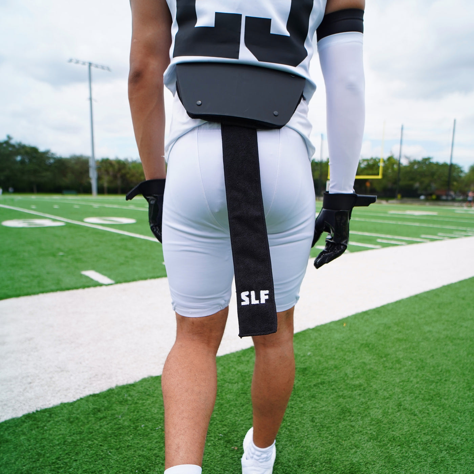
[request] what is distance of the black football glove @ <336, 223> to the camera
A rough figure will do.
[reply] 1.26 m
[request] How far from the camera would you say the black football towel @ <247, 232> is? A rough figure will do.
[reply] 1.00 m
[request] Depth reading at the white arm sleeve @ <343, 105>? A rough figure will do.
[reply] 1.17 m
